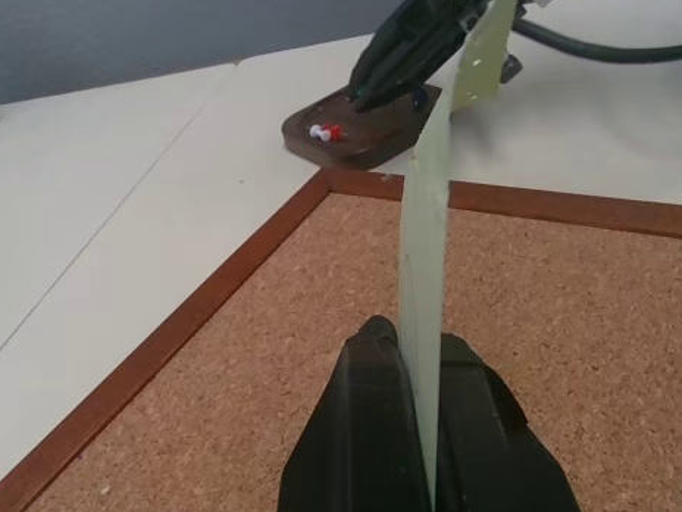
Q: what is distance between pixel column 47, row 367 and pixel column 507, row 253
Report lengths in m.
A: 0.206
Q: If I'm looking through this camera, how far away is pixel column 234, row 230? Report lengths in m.
A: 0.317
Q: Along the viewing direction, how far away is pixel column 24, row 109? Report lengths in m.
A: 0.702
Q: Give the 3D distance separating pixel column 24, row 109 and pixel column 234, row 230. Report lengths in m.
A: 0.522
